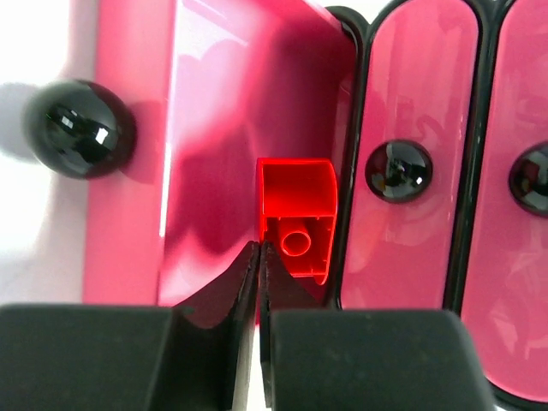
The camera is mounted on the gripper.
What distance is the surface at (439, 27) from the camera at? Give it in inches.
6.3 in from the camera.
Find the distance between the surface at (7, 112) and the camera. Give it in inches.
Approximately 4.2 in.
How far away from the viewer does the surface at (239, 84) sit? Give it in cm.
The depth is 18.0 cm.
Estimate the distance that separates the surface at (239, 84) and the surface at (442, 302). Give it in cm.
Close to 14.9 cm.
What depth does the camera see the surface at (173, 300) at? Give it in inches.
6.5 in, roughly.
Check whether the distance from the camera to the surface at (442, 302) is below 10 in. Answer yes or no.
yes
